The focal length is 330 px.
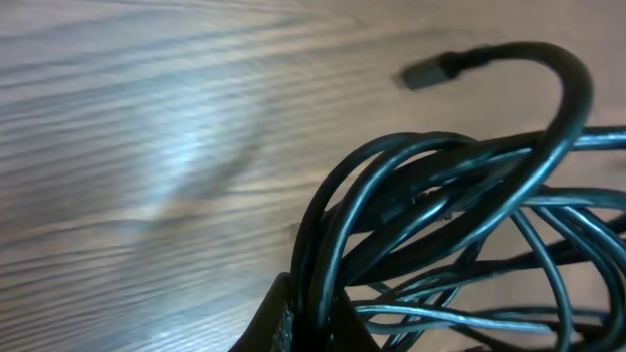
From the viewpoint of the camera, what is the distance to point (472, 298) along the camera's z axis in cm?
35.7

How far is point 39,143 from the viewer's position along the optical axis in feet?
0.58

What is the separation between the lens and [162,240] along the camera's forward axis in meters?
0.21

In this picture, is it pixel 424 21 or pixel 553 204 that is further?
pixel 424 21

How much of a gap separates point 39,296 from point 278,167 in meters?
0.16

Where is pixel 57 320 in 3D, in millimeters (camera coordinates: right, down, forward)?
(-143, 81, 181)

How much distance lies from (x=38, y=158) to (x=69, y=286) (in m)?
0.07

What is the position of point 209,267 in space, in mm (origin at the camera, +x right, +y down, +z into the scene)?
(-70, 62, 221)

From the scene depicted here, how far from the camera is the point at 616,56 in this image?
21.12 inches

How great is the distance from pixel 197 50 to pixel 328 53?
103 millimetres

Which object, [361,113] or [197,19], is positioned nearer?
[197,19]

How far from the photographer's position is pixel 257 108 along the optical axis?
236mm

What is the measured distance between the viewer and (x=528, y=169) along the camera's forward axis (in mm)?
85

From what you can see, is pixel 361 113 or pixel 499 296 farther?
pixel 499 296

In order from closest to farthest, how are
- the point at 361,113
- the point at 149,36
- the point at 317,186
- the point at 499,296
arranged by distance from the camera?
the point at 149,36
the point at 317,186
the point at 361,113
the point at 499,296

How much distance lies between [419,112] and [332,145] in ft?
0.35

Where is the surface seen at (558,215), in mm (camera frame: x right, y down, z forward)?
(83, 13, 109)

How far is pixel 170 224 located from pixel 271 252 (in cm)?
7.4

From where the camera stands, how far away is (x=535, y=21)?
1.365 feet

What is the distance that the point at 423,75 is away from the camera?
31.8 cm

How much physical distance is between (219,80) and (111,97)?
6.6 centimetres

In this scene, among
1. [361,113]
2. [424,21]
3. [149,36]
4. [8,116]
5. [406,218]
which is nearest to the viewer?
[406,218]

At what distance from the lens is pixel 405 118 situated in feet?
1.00
